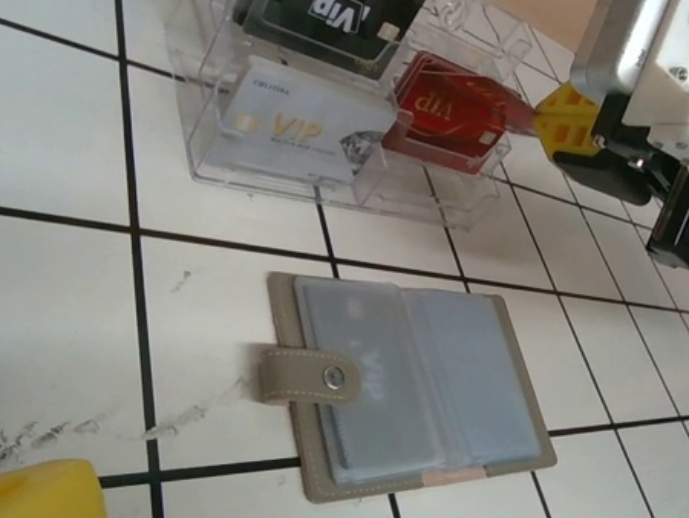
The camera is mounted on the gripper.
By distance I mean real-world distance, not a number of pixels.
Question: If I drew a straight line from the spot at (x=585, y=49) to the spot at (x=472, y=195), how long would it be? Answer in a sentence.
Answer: In the real scene, the spot at (x=585, y=49) and the spot at (x=472, y=195) are separated by 8.7 inches, point to point.

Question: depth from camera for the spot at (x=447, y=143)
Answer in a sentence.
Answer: The spot at (x=447, y=143) lies at roughly 14.1 inches from the camera.

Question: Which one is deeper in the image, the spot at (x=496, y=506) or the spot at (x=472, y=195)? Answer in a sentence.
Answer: Seen from the camera, of the spot at (x=472, y=195) and the spot at (x=496, y=506) the further one is the spot at (x=472, y=195).

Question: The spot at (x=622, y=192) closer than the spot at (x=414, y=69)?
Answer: Yes

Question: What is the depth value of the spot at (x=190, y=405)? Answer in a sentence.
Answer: Relative to the camera, the spot at (x=190, y=405) sits at a depth of 9.0 inches.

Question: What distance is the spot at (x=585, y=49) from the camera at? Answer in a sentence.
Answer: From the lens, the spot at (x=585, y=49) is about 8.1 inches away.

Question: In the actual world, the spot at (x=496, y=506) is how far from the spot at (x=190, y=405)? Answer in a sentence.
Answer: The real-world distance between the spot at (x=496, y=506) and the spot at (x=190, y=405) is approximately 6.2 inches.

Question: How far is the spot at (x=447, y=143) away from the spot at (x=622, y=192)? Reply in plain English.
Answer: Straight-line distance, the spot at (x=447, y=143) to the spot at (x=622, y=192): 4.4 inches.

